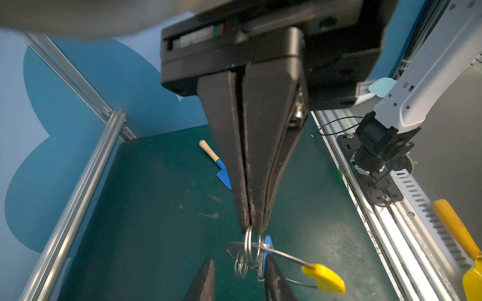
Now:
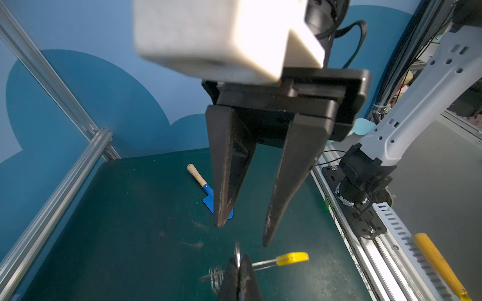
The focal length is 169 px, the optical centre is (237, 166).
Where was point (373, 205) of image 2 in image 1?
[391, 172]
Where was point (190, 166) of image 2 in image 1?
[202, 142]
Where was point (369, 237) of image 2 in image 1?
[383, 204]
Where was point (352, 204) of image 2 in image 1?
[368, 172]
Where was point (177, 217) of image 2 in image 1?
[193, 190]
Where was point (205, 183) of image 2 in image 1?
[217, 158]
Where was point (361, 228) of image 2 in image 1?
[376, 196]
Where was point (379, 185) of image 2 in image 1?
[399, 152]
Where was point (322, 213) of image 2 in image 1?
[336, 182]
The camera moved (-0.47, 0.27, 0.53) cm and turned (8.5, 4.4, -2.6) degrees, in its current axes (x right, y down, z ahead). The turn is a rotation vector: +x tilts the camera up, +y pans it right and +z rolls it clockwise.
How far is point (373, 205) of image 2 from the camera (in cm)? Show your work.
Same point in image 1: (391, 172)
Lens distortion: small
Corrected for the turn = (391, 172) rotated by (-8.5, -4.4, 2.6) degrees = (370, 203)
Disparity in x = 370 - 373 = -3 px, too small to triangulate
Depth by eye ~ 43.2 cm
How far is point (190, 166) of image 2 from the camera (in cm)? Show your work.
Same point in image 1: (202, 142)
Lens distortion: small
Corrected for the turn = (202, 142) rotated by (-8.5, -4.4, 2.6) degrees = (189, 165)
Disparity in x = 189 - 190 = -1 px, too small to triangulate
Depth by eye ~ 51.8 cm
